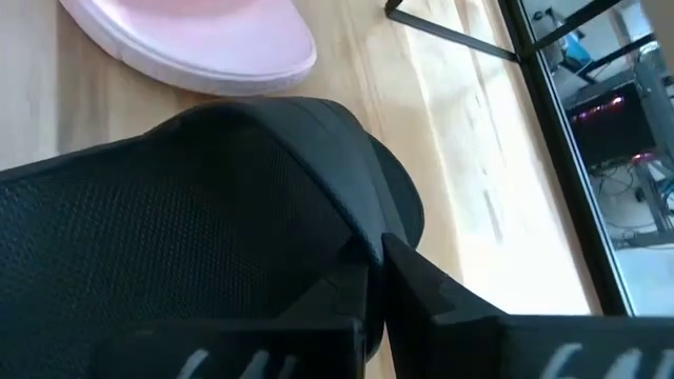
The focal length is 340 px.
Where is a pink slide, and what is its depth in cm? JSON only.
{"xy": [223, 47], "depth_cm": 15.9}
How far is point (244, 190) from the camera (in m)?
0.127
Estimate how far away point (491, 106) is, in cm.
32.6
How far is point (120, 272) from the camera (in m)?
0.107
